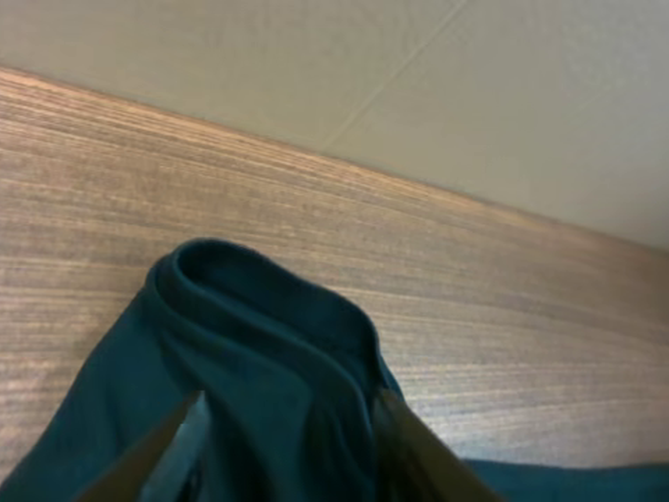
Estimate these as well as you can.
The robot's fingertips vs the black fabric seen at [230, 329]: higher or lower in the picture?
lower
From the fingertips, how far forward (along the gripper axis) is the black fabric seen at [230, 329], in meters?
about 0.086 m
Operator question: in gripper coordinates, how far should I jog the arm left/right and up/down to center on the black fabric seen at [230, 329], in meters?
0.026 m left / 0.042 m down
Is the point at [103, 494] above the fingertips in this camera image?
no
